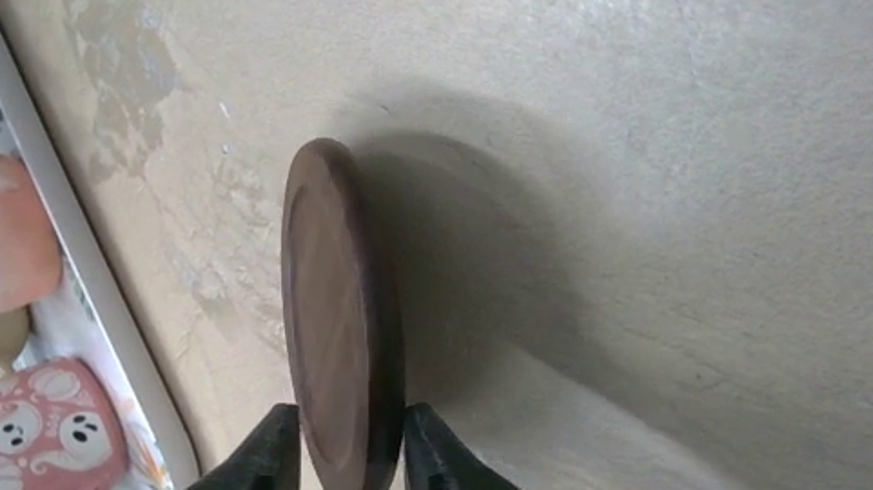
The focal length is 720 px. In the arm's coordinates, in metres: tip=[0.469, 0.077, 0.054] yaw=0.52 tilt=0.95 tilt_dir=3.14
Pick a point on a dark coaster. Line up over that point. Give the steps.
Dark coaster: at (342, 320)
Where the gripper would land: (356, 413)
Gap right in the picture ≈ -0.010 m
Gap up in the picture ≈ 0.017 m
Picture right, in the arm's axes = (cos(yaw), sin(yaw)) = (cos(0.52), sin(0.52)) = (0.868, 0.497)
Picture up, in the arm's axes = (-sin(yaw), cos(yaw)) = (-0.497, 0.868)
Move = gap right × picture right + gap up × picture up = -0.010 × (0.868, 0.497) + 0.017 × (-0.497, 0.868) = (-0.017, 0.010) m
Goal = tip + move = (0.469, 0.077) + (-0.017, 0.010) = (0.452, 0.087) m
Length of the move = √((-0.017)² + 0.010²) = 0.01972 m
Lined up before moving (within 0.02 m)? 0.01972 < 0.02, so yes
